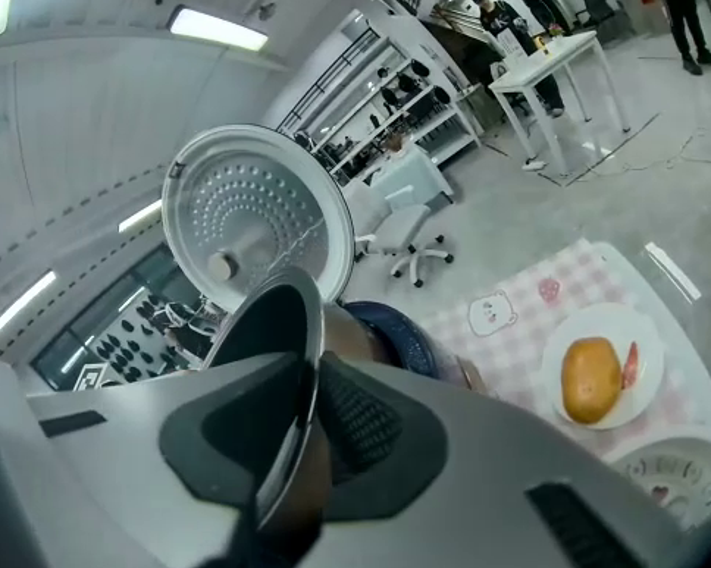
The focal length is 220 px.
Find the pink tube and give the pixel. not in the image
